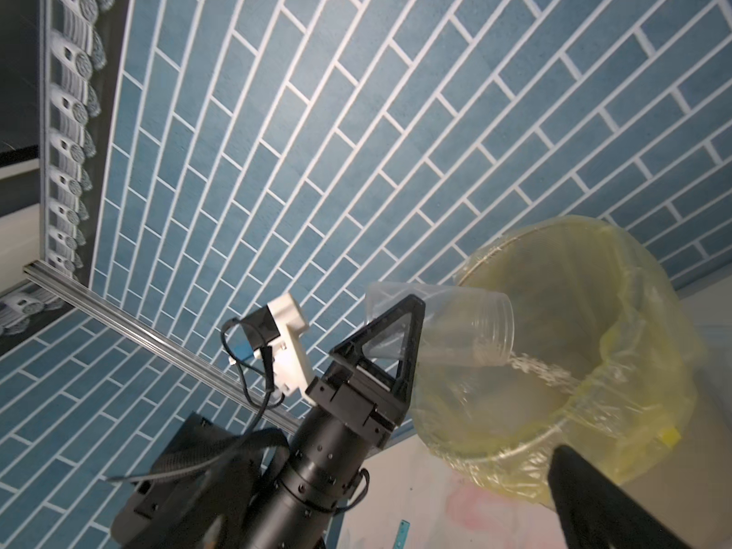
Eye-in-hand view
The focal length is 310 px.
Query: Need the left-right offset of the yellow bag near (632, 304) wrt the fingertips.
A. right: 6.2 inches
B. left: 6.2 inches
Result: A.
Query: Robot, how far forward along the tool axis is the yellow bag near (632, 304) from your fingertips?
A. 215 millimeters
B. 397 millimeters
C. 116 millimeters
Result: C.
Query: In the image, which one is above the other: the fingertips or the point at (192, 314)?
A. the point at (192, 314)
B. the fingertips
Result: A.
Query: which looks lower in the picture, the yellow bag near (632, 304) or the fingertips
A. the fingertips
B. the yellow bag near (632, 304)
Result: A.
